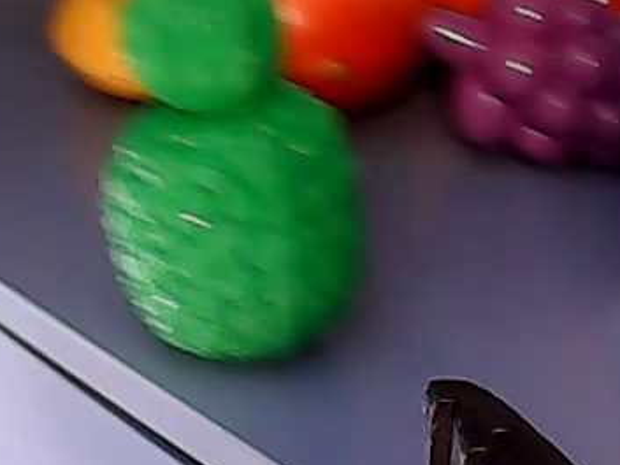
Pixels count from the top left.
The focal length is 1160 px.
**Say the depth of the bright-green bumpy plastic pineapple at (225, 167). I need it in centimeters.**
17.9 centimeters.

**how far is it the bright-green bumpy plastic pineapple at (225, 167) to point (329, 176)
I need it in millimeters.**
18 millimeters.

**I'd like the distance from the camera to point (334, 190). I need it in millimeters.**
189 millimeters.

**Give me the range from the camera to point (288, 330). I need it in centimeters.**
19.0 centimeters.

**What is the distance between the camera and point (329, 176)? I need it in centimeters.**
18.7 centimeters.

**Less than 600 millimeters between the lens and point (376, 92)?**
Yes.

